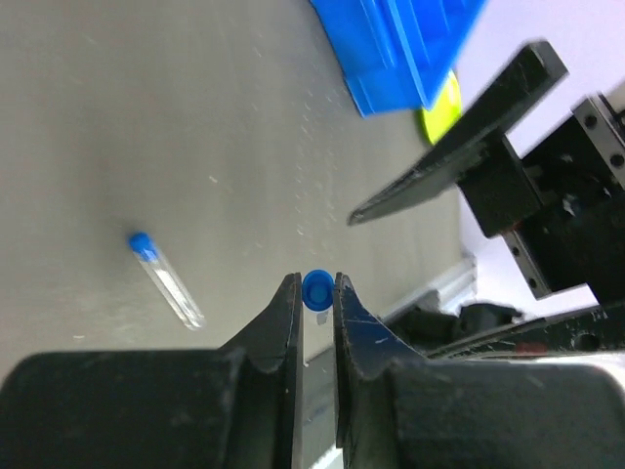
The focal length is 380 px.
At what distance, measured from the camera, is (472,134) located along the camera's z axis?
18.0cm

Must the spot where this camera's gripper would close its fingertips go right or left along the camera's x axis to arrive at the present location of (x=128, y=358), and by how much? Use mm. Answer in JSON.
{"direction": "left", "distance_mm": 18}

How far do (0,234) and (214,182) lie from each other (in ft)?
0.458

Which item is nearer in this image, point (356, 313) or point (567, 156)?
point (356, 313)

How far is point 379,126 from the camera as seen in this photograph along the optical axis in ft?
1.613

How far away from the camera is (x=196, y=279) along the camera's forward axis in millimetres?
292

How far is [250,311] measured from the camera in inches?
13.19

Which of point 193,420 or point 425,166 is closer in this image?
point 193,420

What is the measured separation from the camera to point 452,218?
70.7cm

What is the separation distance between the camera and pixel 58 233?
219 mm

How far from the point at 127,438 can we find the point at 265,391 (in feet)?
0.069

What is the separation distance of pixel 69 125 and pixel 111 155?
28 mm

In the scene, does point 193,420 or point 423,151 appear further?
point 423,151

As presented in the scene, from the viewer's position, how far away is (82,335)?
0.231m

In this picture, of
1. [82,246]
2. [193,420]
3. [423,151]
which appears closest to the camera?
[193,420]

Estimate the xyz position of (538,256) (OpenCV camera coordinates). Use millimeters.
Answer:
(125, 12, 213)

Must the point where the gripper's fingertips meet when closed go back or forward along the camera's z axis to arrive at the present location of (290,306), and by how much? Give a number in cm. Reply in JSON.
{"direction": "back", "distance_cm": 4.1}

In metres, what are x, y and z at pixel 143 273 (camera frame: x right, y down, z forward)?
(-0.119, 0.026, 0.260)

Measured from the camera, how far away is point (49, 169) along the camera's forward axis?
8.46 inches

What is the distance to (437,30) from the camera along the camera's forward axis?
49.4cm

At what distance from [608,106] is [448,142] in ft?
0.215

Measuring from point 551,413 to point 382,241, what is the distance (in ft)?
1.583

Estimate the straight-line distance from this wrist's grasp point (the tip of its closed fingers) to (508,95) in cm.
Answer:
11.7

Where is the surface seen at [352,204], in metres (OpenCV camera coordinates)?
(0.041, -0.036, 0.451)

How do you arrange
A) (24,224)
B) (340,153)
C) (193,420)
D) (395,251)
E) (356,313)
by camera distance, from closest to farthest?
1. (193,420)
2. (356,313)
3. (24,224)
4. (340,153)
5. (395,251)

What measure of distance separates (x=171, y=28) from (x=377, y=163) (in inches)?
11.51

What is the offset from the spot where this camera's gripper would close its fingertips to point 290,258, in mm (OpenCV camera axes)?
(-27, 3, 223)
